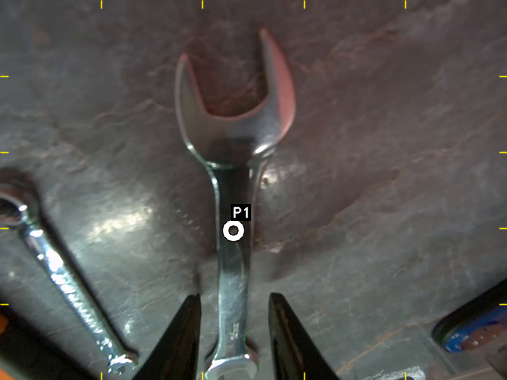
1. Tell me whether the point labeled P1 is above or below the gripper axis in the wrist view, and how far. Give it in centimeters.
Estimate: 3.6 centimeters up.
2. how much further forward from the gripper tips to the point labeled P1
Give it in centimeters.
About 0.6 centimeters, forward only.
